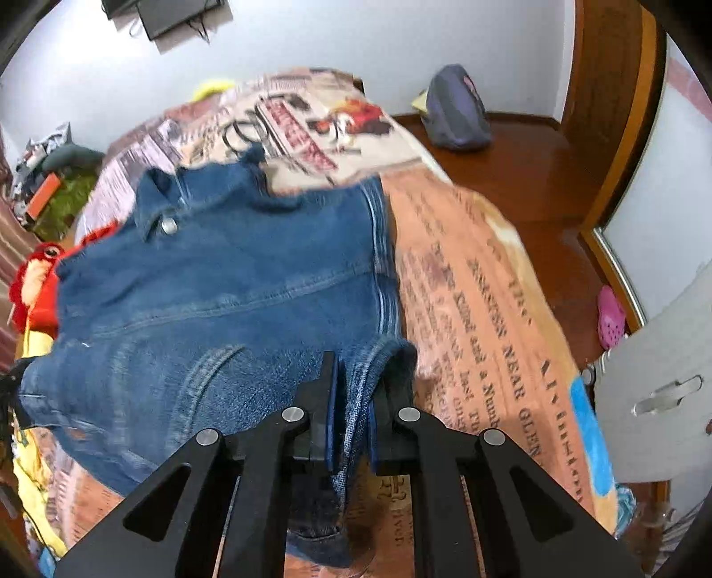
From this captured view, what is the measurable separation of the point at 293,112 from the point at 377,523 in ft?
1.938

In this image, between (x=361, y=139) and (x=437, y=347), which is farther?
(x=361, y=139)

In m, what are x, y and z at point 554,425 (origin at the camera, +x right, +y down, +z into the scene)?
(0.138, 0.086, 0.128)

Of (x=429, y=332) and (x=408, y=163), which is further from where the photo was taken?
(x=408, y=163)

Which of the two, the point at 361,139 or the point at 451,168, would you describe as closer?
the point at 361,139

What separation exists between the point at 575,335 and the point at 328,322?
2.803 feet

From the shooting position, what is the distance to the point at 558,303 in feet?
2.263

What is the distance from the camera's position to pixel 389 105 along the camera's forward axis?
1.218 m

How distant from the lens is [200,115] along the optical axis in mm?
520

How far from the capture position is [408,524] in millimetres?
114

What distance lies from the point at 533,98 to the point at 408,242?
6.236 feet

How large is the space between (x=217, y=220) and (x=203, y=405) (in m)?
0.188

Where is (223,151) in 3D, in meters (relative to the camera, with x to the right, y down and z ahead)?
(-0.221, -0.261, 0.408)

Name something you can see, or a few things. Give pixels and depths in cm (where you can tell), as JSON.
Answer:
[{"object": "floor", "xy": [525, 177], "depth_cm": 101.4}, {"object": "plain pale wall", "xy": [311, 35]}, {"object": "purple-grey bag", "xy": [453, 111], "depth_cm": 102.9}, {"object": "dark screen", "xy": [177, 16]}, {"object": "bed", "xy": [481, 284], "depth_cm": 18.7}]

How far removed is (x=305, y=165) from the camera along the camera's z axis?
1.205ft

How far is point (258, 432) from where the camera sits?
0.068 meters

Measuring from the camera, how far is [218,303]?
20.1 cm

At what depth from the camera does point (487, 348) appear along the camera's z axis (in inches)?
6.35
